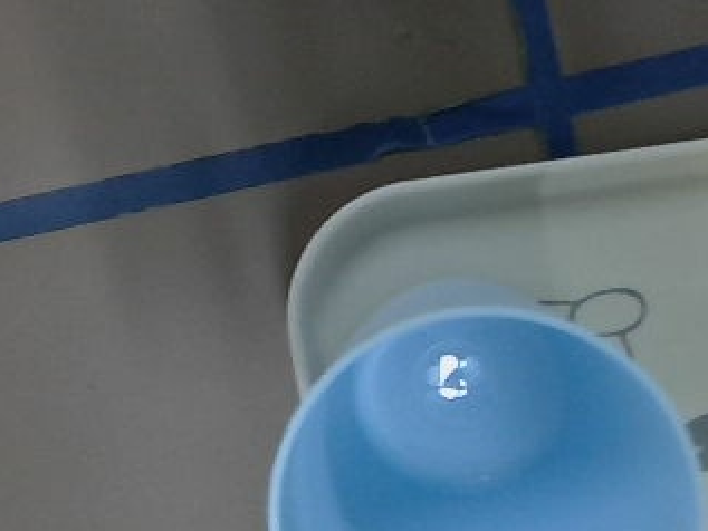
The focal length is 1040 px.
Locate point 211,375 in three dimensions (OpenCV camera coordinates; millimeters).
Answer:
(-36, 28, 263)

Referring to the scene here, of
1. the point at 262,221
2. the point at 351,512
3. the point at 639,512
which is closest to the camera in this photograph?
the point at 639,512

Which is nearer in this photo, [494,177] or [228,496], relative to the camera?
[494,177]

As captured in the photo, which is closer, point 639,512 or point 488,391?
point 639,512

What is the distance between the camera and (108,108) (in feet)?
0.831

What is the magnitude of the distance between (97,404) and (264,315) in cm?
4.8

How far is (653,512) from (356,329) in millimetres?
83

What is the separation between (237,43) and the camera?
249 mm

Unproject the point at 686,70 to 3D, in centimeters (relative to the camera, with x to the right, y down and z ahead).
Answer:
(8.0, -4.7, 24.4)

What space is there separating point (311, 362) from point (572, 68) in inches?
3.79

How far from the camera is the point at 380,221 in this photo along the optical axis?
0.252 m

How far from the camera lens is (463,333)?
249 mm

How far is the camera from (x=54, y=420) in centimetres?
26.7

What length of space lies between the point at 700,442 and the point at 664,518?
55 mm

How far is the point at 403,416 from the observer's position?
0.253 meters

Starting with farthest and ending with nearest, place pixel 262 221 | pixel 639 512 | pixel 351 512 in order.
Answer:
pixel 262 221 → pixel 351 512 → pixel 639 512

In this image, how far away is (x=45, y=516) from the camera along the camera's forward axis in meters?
0.271

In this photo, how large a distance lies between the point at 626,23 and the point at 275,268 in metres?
0.104

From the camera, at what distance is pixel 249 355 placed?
0.261m

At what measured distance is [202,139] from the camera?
25.4cm

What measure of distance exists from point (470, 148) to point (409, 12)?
0.036 m

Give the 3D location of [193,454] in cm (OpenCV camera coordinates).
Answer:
(-4.0, 4.8, 26.6)
